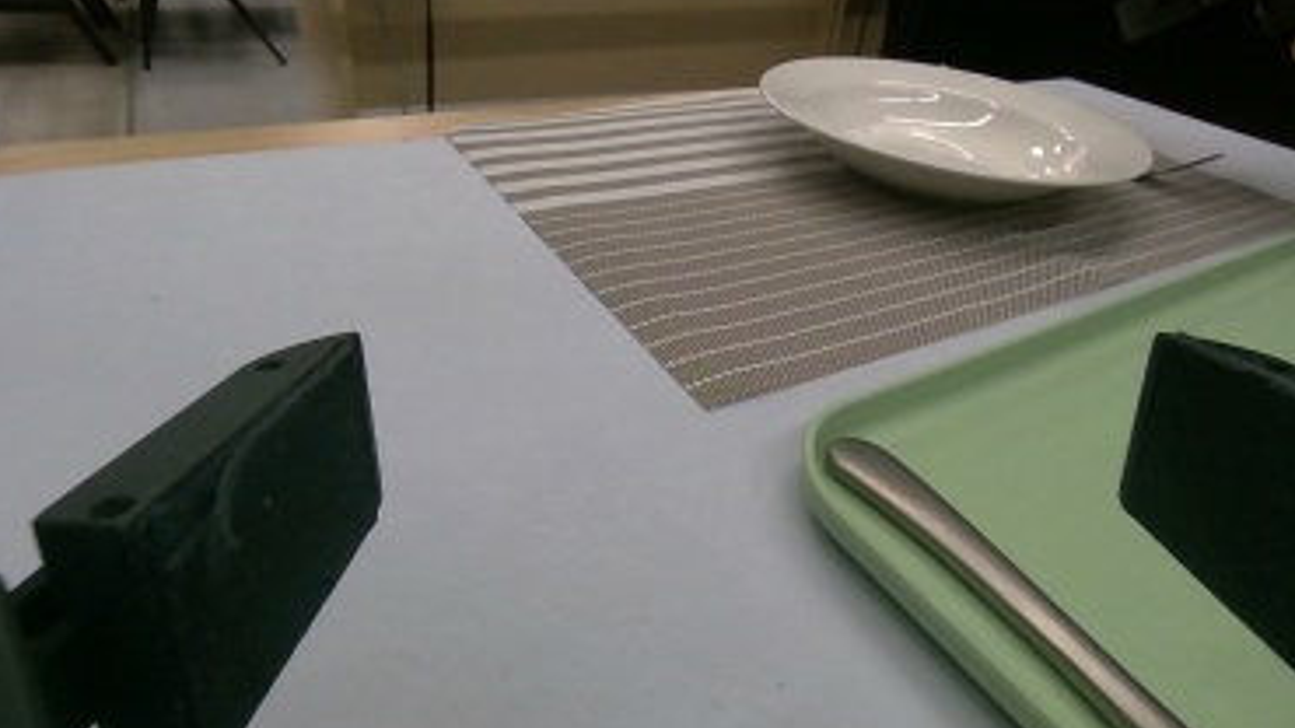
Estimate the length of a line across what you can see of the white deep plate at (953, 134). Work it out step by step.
Real span ~ 19.0 cm
Edge pixels: (766, 92), (1135, 174)
Span in the image = sqrt((1135 - 766)**2 + (174 - 92)**2) = 378 px
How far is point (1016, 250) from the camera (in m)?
0.363
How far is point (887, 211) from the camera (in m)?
0.385
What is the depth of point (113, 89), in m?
2.474
